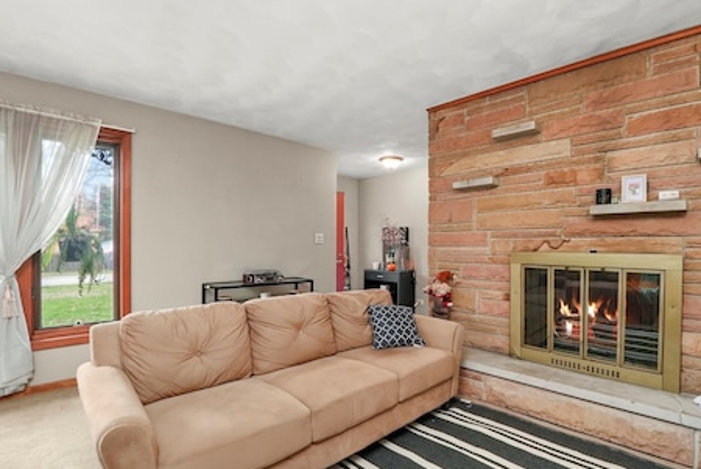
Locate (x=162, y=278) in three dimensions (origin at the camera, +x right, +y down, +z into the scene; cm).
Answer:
(-180, 44, 387)

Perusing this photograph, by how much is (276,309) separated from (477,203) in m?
1.96

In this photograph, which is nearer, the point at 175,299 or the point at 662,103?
the point at 662,103

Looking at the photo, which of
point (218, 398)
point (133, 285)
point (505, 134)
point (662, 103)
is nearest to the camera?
point (218, 398)

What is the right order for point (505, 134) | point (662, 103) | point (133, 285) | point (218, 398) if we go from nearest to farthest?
1. point (218, 398)
2. point (662, 103)
3. point (505, 134)
4. point (133, 285)

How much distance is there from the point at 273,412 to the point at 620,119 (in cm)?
287

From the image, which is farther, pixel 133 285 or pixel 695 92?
pixel 133 285

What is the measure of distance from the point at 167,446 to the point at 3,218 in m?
2.67

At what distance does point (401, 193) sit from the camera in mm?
6585

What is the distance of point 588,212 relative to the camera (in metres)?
2.60

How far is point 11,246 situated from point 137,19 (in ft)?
6.80

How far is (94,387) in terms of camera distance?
1.71m

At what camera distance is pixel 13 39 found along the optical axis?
2.71 metres

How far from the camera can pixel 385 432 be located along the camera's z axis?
7.26 feet

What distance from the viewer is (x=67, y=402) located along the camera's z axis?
309cm

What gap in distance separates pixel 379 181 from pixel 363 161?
116cm

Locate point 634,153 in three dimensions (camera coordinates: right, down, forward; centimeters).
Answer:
(195, -55, 242)

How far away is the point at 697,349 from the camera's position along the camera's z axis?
210 cm

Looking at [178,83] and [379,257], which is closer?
[178,83]

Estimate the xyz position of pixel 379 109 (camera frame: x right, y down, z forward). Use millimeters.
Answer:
(309, -1222, 3756)

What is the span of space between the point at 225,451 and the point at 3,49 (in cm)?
309

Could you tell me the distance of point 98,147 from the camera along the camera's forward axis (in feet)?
12.2

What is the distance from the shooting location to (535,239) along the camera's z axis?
2902mm
